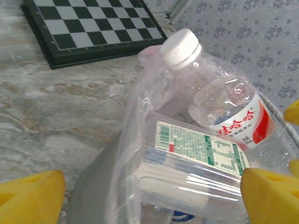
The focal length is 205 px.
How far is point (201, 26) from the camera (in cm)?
75.8
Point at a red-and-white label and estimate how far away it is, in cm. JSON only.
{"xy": [242, 122], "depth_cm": 17.3}
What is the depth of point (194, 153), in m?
0.144
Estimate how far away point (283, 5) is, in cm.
56.1
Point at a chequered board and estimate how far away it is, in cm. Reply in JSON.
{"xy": [92, 23], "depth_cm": 49.8}
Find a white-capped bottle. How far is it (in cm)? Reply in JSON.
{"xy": [224, 101], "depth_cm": 16.7}
